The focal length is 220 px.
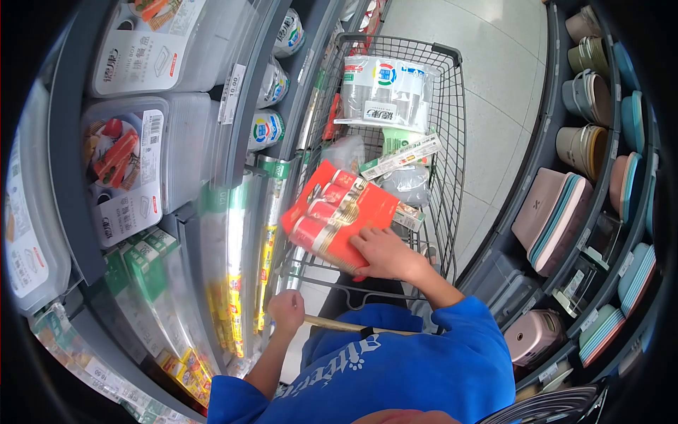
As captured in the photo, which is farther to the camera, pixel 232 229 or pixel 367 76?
pixel 367 76

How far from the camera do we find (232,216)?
0.49 meters

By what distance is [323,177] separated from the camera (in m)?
0.63

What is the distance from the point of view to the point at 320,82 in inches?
27.43

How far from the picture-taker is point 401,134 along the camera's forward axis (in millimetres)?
715

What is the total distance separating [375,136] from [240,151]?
0.62 m

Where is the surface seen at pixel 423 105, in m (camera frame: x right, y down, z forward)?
(0.308, -0.410, 0.657)

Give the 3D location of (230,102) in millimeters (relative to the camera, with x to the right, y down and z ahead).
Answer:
(-170, -187, 278)

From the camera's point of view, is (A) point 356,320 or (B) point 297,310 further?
(A) point 356,320

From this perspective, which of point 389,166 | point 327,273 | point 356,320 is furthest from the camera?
point 327,273

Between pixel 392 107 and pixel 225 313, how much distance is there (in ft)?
3.00

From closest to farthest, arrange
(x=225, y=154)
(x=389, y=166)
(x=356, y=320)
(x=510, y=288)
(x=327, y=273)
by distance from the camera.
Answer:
1. (x=225, y=154)
2. (x=356, y=320)
3. (x=389, y=166)
4. (x=510, y=288)
5. (x=327, y=273)

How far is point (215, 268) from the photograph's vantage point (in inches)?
20.35

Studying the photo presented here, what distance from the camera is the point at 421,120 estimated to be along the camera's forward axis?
0.69 m

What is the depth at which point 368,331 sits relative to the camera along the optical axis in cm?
50.2

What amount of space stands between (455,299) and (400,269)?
150 millimetres

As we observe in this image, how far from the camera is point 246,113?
0.31m

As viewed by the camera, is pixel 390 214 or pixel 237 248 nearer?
pixel 237 248

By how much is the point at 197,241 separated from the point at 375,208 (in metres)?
0.47

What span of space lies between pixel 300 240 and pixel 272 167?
0.28 metres

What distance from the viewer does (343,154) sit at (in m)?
0.68

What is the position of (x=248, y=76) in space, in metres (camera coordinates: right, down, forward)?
(-0.143, -0.233, 0.274)

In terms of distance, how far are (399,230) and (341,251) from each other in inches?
10.64
